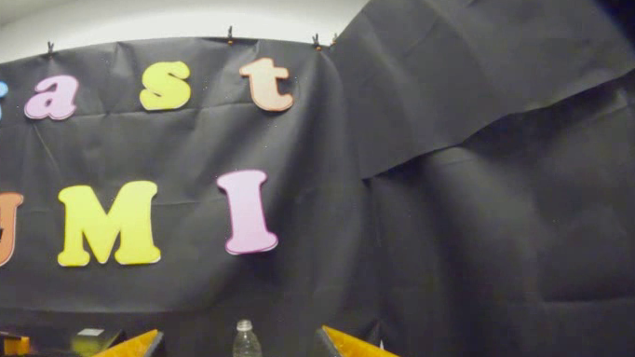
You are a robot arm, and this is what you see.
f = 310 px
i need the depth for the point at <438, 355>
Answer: approx. 69.6 cm
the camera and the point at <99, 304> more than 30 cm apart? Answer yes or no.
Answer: yes
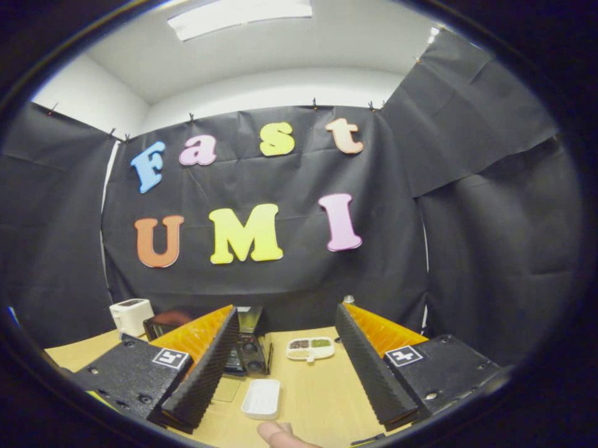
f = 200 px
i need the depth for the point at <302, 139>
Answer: approx. 107.6 cm
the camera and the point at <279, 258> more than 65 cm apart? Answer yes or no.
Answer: yes
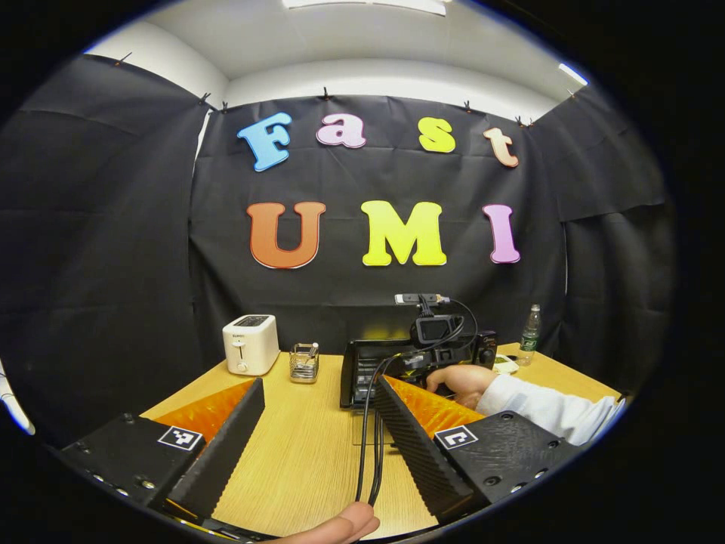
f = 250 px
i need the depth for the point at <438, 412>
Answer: approx. 9.5 cm
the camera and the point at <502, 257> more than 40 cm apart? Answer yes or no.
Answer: yes
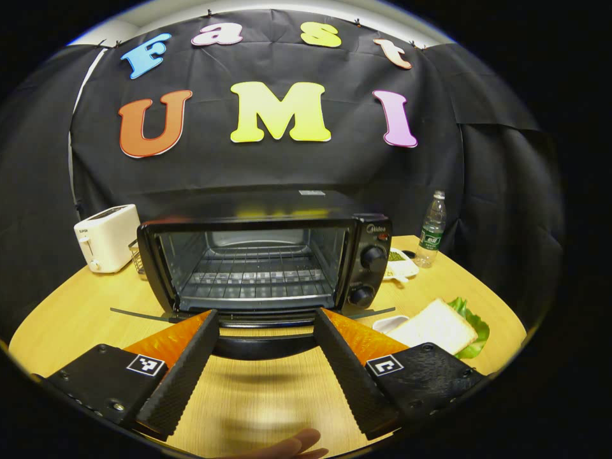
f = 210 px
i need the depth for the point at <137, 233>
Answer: approx. 18.3 cm
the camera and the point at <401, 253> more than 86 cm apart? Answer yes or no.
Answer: no
